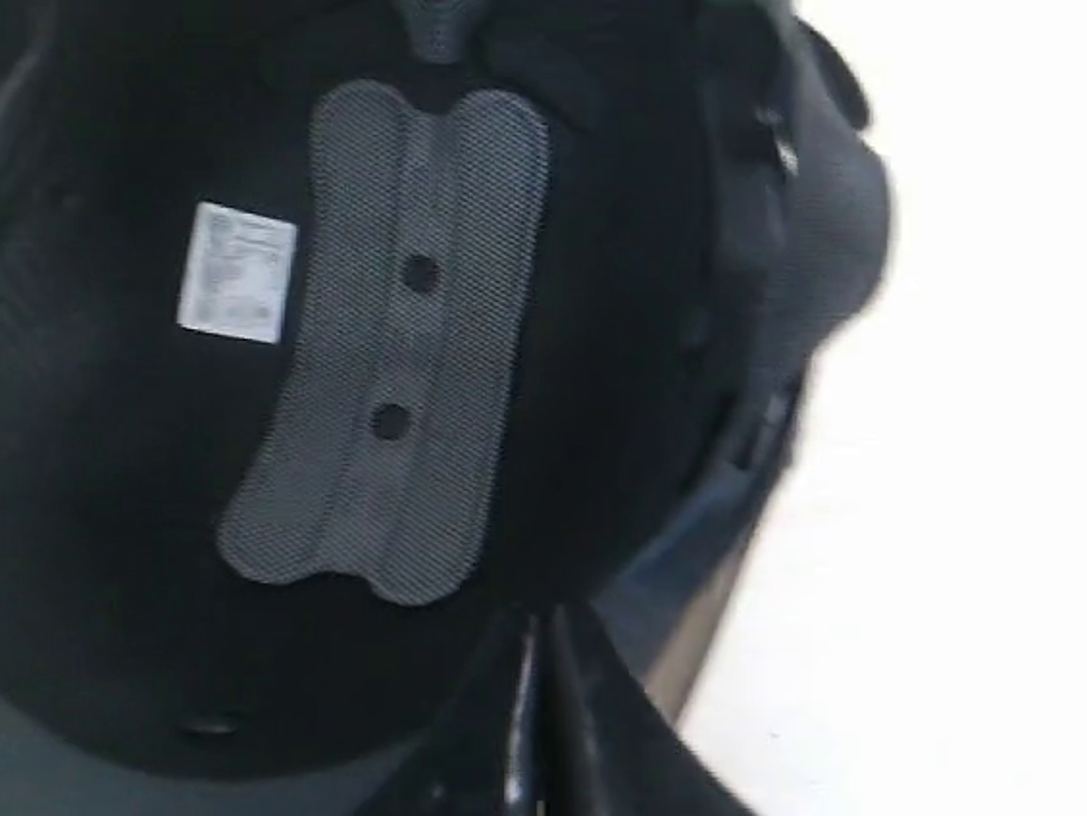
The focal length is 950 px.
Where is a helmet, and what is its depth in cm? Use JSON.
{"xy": [397, 387], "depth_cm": 29.9}
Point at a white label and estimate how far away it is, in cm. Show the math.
Pixel: (237, 274)
Opposite edges: (226, 334), (248, 213)
Apparent size = sqrt((248 - 226)^2 + (334 - 213)^2) = 123 px
Physical size: about 4.0 cm
Distance from the camera = focal length * physical size / apparent size = 950 * 4.0 / 123 = 30.9 cm
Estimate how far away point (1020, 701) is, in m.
0.283
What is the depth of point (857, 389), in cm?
31.5
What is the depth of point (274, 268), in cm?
30.7
